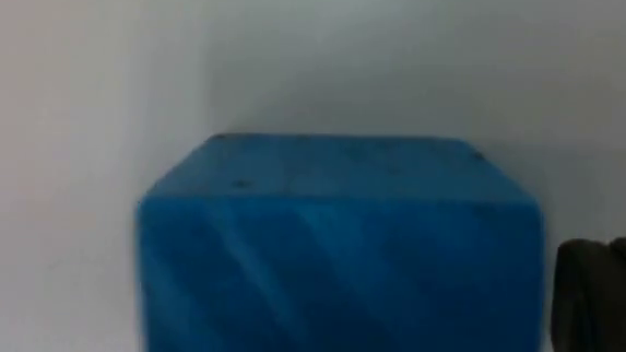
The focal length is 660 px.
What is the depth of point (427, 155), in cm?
11.4
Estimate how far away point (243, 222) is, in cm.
8.2
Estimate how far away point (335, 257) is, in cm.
8.2
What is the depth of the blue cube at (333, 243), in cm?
8.1
